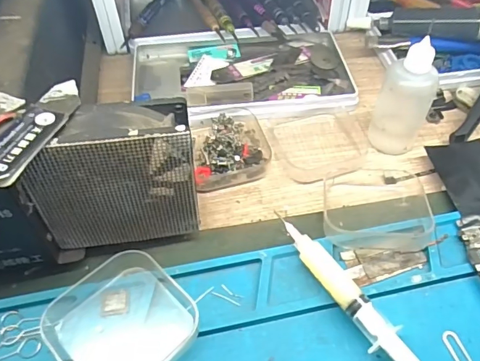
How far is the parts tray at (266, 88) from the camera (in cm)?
35.4
